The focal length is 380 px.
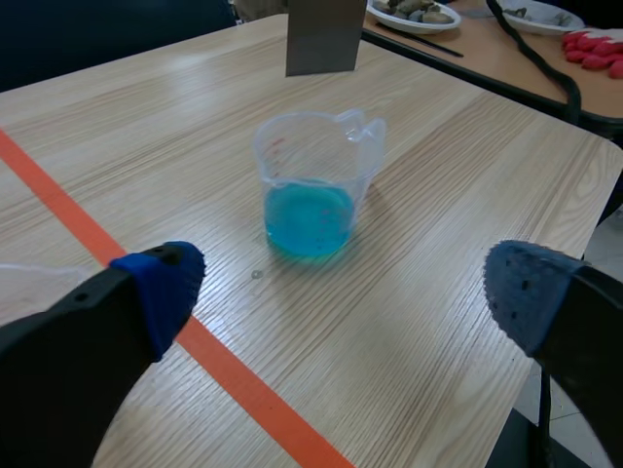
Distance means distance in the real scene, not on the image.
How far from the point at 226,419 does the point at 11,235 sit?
23.5 cm

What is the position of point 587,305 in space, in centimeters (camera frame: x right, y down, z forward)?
(5.6, 1.3, 7.8)

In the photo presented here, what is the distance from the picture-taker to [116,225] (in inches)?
12.65

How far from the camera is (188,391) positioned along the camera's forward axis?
0.777 ft

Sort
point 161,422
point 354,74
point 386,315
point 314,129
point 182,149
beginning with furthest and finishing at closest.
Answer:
point 354,74
point 182,149
point 314,129
point 386,315
point 161,422

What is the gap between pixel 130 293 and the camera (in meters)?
0.087

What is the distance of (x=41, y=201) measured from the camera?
1.091 feet

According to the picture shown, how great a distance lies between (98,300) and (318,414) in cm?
19.0

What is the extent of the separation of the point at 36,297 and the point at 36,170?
0.506ft

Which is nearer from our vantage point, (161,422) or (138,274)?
(138,274)

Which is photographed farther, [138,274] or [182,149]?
[182,149]

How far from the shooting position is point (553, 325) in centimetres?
8.7

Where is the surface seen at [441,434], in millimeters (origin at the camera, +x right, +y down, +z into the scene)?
(78, 119, 234)

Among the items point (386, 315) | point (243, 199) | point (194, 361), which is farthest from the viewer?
point (243, 199)

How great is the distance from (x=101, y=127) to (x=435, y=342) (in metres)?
0.401

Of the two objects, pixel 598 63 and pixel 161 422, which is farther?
pixel 598 63

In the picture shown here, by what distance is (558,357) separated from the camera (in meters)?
0.087

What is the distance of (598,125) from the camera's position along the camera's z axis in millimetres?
510

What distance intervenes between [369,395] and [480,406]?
73mm

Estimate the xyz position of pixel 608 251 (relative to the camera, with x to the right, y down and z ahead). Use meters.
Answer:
(0.930, 0.031, 1.196)

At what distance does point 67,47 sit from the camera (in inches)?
20.06

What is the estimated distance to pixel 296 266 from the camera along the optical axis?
12.18 inches

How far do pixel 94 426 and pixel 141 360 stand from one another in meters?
0.019
